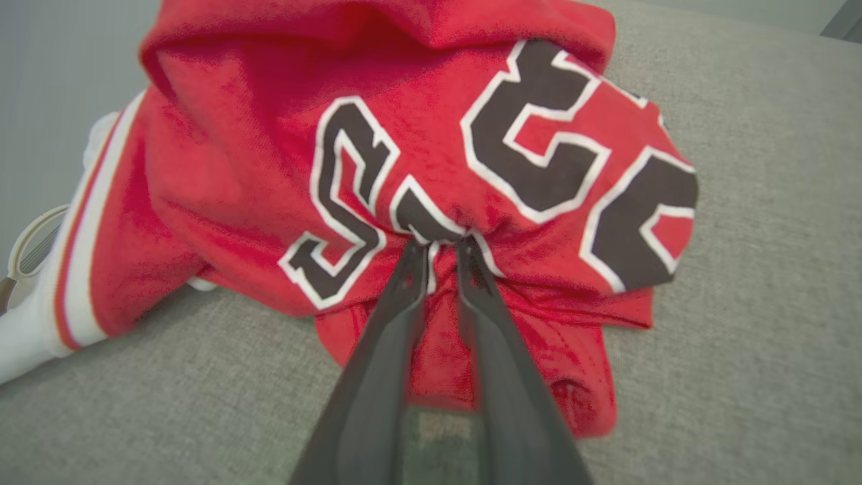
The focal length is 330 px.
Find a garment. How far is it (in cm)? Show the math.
Location: (345, 128)
Edge pixels: (89, 169), (691, 229)
Size in pixels = sqrt((691 - 89)^2 + (229 - 169)^2) = 605 px
Physical size: about 18.4 cm
Depth = focal length * physical size / size in pixels = 330 * 18.4 / 605 = 10.0 cm
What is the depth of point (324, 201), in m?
0.094
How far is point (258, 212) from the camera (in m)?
0.091
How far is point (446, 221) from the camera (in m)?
0.088
